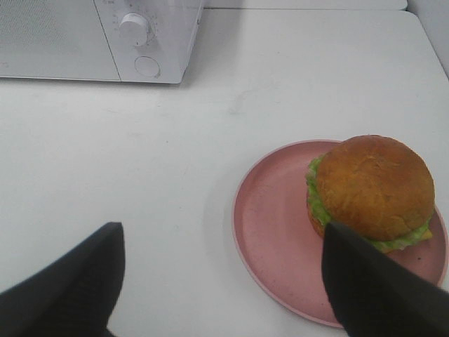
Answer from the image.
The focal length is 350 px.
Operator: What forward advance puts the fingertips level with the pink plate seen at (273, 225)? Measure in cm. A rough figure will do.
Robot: 23
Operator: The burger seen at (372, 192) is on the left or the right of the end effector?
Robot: right
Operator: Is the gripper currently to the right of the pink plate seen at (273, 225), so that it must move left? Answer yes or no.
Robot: No.
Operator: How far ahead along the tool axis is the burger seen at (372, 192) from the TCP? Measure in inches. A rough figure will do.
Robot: 7
